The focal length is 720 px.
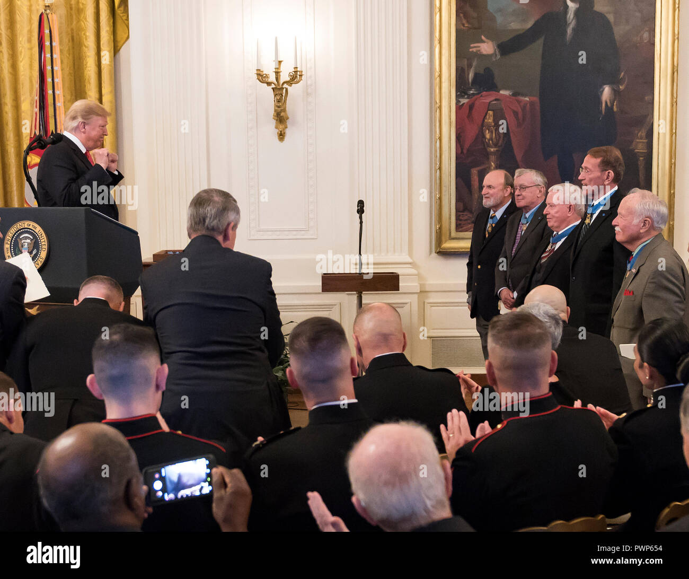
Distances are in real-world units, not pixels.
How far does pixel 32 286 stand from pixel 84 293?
24cm

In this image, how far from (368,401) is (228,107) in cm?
445

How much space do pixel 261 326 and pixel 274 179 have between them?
388cm

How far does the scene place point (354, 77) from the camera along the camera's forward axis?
6355 millimetres

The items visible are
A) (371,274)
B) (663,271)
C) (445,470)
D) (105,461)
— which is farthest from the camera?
(371,274)

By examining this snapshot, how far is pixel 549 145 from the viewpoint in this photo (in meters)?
6.51

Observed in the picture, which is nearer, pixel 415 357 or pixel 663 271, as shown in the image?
pixel 663 271

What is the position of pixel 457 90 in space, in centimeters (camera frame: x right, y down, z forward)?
(102, -178, 642)

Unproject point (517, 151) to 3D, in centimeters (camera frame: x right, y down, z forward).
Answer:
(158, -126, 652)

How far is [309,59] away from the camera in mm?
6398

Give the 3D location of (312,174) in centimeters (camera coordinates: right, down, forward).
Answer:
(-29, -104, 647)

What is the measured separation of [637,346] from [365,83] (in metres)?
4.40

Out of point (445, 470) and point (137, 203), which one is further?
point (137, 203)

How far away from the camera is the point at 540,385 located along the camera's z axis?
223 cm

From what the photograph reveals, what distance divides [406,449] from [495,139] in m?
5.39

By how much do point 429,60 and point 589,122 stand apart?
1.56 m

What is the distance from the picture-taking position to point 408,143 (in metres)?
6.48

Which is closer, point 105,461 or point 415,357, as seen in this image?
point 105,461

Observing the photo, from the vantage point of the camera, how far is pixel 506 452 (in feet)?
6.68

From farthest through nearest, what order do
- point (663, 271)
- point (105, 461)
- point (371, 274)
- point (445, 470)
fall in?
point (371, 274) → point (663, 271) → point (445, 470) → point (105, 461)

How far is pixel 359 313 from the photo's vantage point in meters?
2.96

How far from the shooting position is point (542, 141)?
21.3 ft

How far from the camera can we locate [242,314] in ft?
8.87
